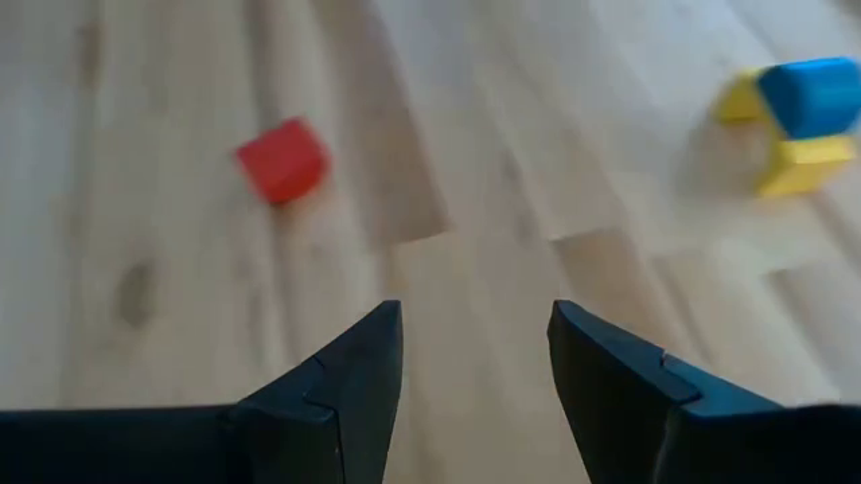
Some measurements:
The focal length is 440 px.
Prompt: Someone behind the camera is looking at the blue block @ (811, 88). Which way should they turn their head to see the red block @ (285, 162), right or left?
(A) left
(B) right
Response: (A) left

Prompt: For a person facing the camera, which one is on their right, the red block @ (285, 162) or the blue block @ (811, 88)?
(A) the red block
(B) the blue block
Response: (A) the red block

